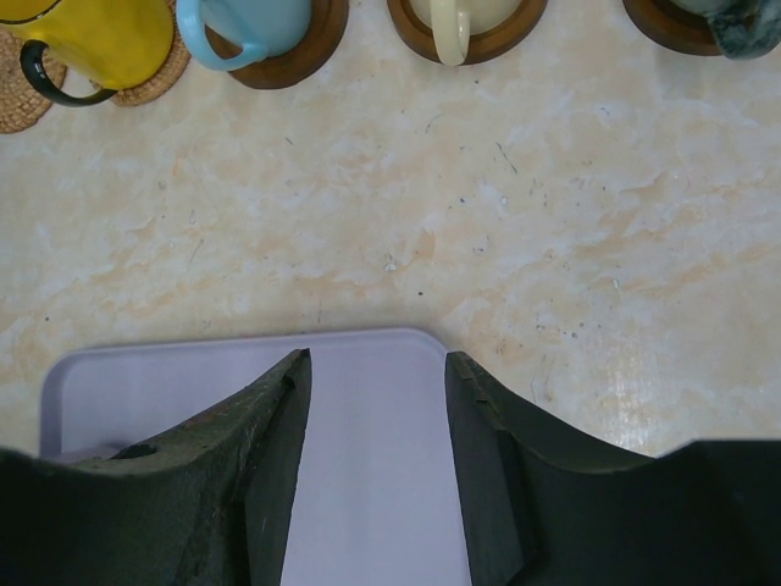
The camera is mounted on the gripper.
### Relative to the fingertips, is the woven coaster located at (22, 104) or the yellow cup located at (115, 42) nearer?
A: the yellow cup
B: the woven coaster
A

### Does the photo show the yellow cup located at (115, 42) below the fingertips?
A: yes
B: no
B

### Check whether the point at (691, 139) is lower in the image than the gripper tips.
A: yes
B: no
B

